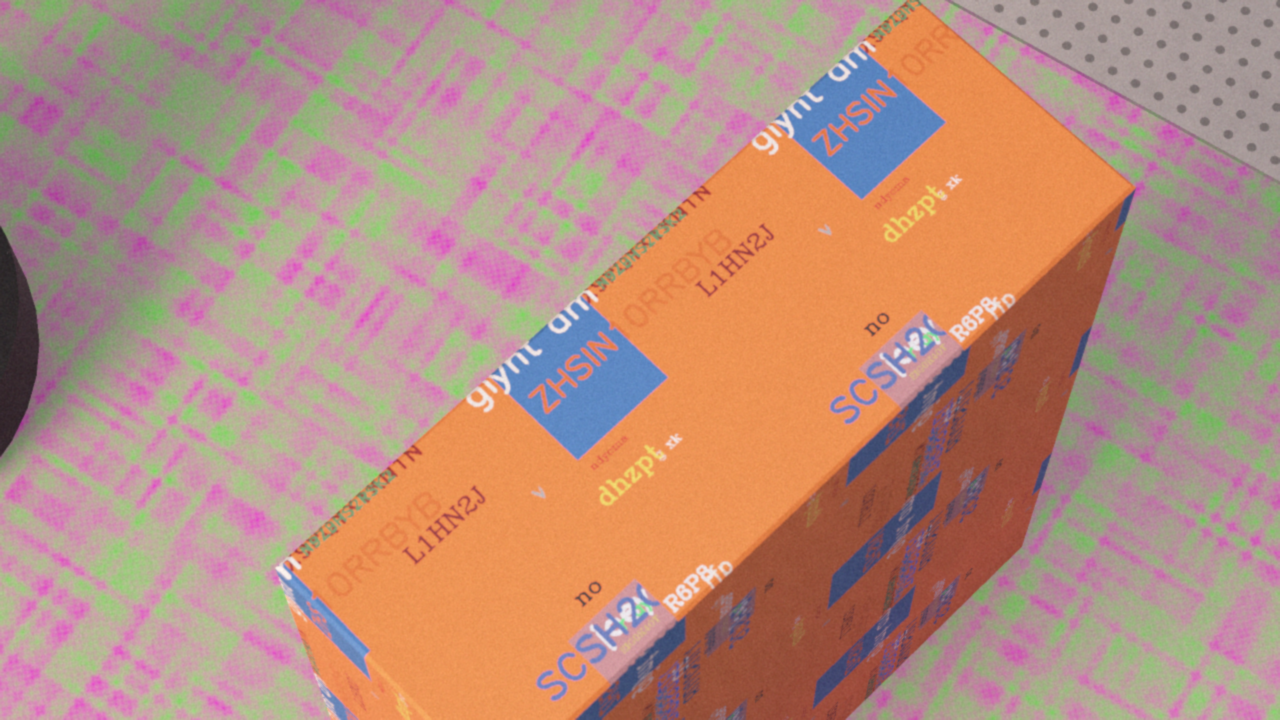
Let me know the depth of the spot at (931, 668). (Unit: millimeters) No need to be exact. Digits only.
762
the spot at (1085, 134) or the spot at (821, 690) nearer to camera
spot at (821, 690)
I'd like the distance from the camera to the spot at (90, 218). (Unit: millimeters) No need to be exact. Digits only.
811
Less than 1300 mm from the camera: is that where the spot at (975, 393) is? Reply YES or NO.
YES.
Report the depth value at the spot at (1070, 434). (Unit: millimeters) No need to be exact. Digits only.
785
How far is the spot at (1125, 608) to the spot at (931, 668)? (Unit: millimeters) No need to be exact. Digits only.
51
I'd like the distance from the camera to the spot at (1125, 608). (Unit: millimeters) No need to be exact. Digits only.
768
